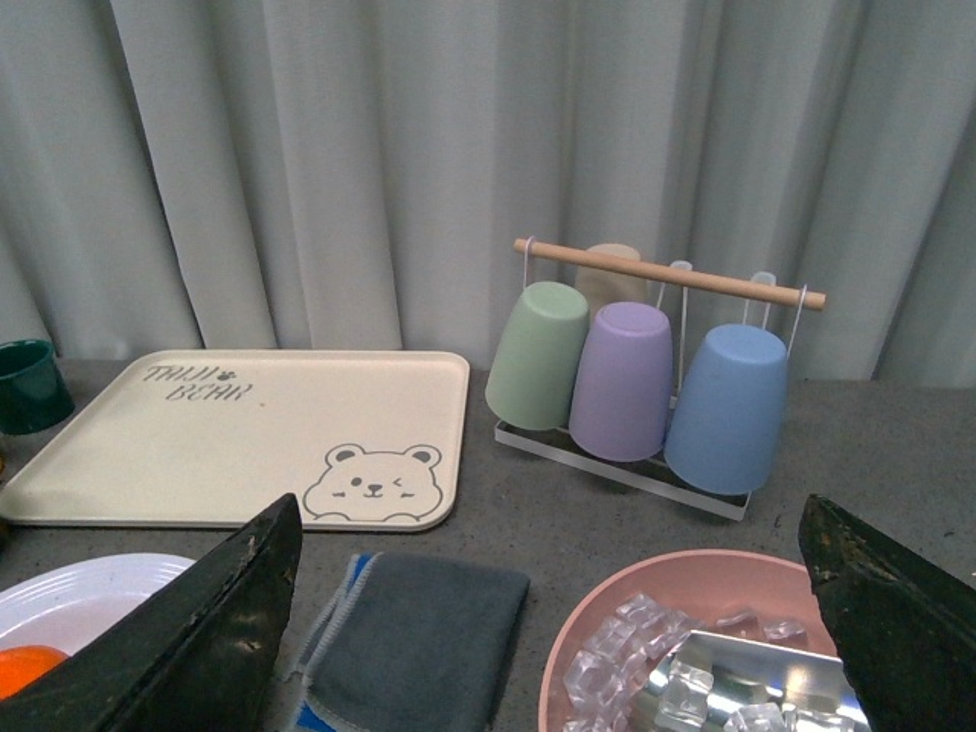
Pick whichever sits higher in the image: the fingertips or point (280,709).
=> In the image, the fingertips appear higher than point (280,709).
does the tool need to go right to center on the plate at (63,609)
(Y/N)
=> N
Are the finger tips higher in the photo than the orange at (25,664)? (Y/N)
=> Y.
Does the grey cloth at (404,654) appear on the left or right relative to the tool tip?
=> Left.
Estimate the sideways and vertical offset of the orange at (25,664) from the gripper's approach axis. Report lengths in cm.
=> To line the gripper up with the orange at (25,664) in its own frame, it should move 25.7 cm to the left and 22.7 cm down.
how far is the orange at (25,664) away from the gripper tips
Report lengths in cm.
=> It measures 36.5 cm.
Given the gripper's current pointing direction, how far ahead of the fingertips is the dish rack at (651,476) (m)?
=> Still 0.318 m.
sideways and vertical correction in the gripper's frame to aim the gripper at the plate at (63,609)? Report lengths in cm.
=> To center the plate at (63,609) on the tool axis, the gripper moves 28.5 cm to the left and 25.9 cm down.
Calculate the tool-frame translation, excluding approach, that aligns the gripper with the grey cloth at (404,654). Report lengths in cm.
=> It's 6.0 cm to the left and 26.3 cm down.
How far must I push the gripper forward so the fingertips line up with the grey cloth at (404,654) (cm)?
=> About 15.7 cm.
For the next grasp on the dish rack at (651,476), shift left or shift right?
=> That's right.
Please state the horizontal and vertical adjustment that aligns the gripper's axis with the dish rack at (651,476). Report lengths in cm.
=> The alignment correction needed for the dish rack at (651,476) in the end effector's frame is 12.6 cm to the right and 25.7 cm down.
